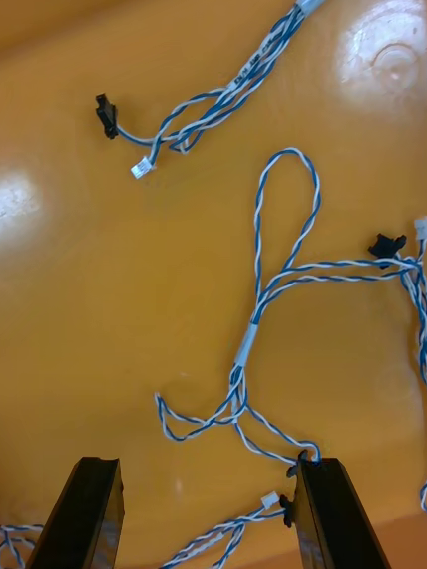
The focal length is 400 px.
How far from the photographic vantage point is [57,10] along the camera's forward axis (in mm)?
130

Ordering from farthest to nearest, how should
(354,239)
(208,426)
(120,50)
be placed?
(208,426) > (354,239) > (120,50)

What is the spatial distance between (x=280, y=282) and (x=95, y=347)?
86mm

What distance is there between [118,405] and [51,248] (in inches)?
3.07

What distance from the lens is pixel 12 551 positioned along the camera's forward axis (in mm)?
202

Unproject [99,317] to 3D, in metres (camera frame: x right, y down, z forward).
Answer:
(-0.049, 0.014, 0.170)

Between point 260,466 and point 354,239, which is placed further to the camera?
point 260,466

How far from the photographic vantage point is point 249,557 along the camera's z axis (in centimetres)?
21.4

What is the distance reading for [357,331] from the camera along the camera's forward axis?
0.578 feet

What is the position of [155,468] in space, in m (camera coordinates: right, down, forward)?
(-0.029, 0.091, 0.194)

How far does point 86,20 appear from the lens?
0.443ft

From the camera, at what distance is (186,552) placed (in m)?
0.210

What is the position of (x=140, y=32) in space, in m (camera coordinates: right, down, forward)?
(-0.026, -0.090, 0.138)

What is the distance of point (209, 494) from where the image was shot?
0.657ft

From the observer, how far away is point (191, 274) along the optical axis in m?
0.165

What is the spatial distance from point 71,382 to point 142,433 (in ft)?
0.136

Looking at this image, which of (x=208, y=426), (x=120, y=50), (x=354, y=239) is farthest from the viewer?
(x=208, y=426)

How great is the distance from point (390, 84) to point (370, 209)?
0.153 ft

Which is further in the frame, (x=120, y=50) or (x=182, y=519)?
(x=182, y=519)

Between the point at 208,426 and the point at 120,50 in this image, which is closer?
the point at 120,50

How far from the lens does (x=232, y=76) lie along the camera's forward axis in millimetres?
144

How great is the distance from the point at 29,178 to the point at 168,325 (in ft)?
0.268

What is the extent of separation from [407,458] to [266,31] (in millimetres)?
204
